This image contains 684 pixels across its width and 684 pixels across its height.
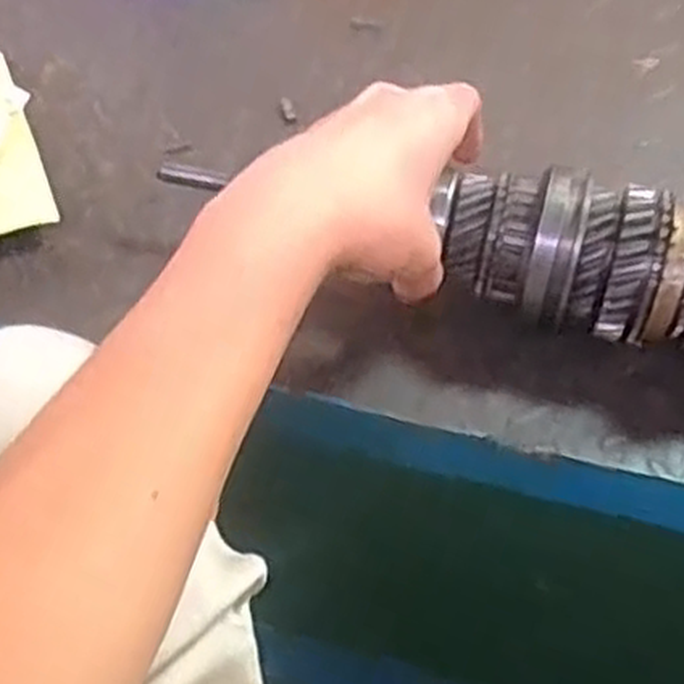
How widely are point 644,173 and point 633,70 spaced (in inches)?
3.31

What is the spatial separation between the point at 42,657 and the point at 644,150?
40.7 cm

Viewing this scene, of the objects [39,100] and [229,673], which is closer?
[229,673]

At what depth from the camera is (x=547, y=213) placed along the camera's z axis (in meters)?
0.41

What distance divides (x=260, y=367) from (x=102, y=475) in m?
0.07

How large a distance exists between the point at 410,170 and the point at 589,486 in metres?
0.16

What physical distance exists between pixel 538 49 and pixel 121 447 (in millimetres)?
399

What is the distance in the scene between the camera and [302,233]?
1.087ft

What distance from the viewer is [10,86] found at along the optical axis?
53.6 cm

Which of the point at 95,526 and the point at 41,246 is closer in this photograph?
the point at 95,526

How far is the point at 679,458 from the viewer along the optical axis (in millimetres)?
426

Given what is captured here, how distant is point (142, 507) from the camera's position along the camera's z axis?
0.28 meters

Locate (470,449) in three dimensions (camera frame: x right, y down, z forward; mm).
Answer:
(55, 46, 433)

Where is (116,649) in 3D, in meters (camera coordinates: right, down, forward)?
(-0.064, 0.087, 0.276)

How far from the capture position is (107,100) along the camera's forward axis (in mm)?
543

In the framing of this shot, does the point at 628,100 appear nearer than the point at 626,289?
No

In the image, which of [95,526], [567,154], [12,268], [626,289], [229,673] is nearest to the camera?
[95,526]

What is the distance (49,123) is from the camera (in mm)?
530

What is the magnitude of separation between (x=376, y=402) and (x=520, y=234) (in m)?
0.10

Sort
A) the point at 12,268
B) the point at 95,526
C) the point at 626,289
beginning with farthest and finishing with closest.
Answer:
the point at 12,268, the point at 626,289, the point at 95,526

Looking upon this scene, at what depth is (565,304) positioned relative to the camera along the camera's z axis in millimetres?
422

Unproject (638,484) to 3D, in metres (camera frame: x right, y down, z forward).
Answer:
(0.124, 0.060, 0.428)

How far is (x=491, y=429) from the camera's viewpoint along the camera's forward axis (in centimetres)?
42.9
